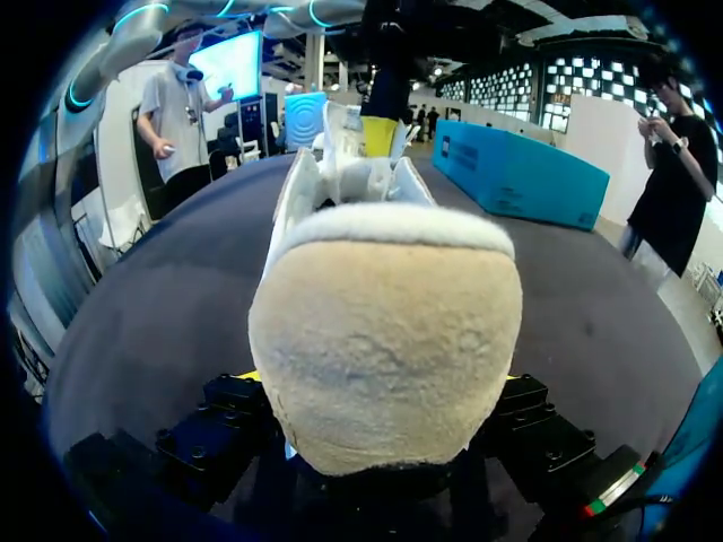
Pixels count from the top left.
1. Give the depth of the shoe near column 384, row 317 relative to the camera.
Depth: 47 millimeters.
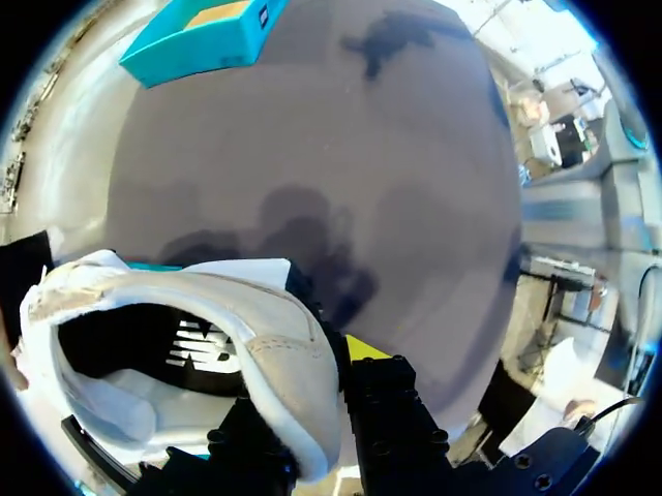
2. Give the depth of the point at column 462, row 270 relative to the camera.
Depth: 370 millimeters.
